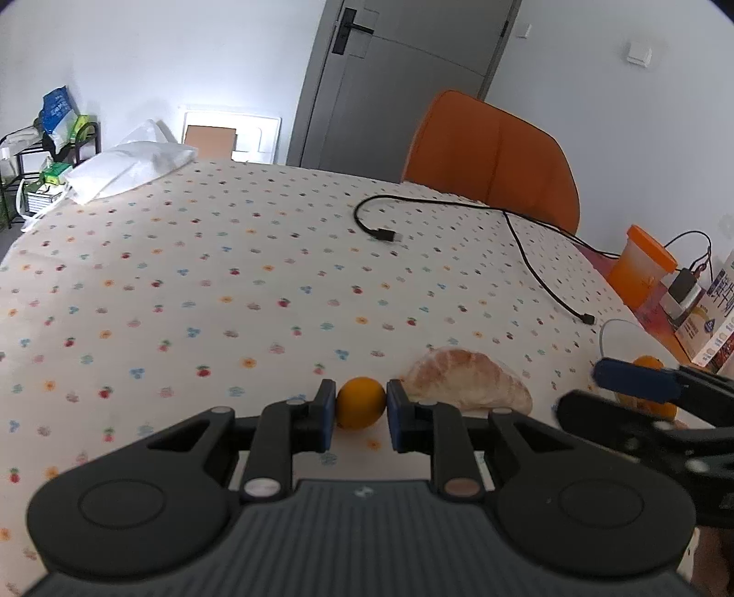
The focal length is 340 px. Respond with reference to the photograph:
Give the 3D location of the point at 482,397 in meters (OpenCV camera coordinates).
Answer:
(0.070, 0.053, 0.186)

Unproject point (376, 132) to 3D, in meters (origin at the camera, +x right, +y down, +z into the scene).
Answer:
(0.065, -0.837, 1.493)

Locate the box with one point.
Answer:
[716,317]

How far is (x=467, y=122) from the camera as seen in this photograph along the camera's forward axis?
60.4 cm

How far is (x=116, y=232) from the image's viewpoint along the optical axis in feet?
0.723

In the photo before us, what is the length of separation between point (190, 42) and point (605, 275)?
1.677m

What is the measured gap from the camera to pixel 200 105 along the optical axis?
1.226 m

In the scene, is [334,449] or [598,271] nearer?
[334,449]

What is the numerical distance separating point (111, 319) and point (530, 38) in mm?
1776

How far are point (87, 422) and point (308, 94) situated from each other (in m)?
1.556

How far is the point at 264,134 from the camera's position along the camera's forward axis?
137.7 cm

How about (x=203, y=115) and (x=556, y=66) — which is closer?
(x=556, y=66)

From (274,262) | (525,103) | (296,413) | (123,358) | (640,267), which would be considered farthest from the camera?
(525,103)

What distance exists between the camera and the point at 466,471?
65 mm

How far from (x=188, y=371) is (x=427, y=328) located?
15.8 centimetres

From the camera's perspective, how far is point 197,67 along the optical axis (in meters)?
1.096

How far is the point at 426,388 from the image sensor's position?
180mm

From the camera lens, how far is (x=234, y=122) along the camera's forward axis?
4.287ft
